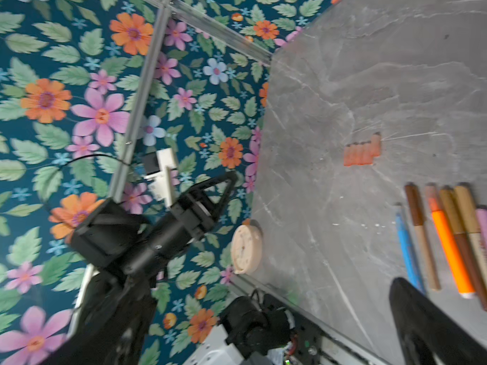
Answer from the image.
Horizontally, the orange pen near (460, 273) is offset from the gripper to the right.
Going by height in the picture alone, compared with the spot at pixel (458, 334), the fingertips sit higher.
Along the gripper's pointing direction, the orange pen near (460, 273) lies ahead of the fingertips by 14.6 cm.
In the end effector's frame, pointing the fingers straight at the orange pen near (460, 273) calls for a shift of 24.5 cm right and 17.1 cm down.
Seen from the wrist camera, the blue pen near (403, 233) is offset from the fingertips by 20.9 cm right.
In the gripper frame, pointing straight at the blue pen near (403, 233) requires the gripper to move down.
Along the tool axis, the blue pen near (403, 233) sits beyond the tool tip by 21.5 cm.
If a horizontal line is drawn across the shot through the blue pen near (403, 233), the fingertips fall below it.
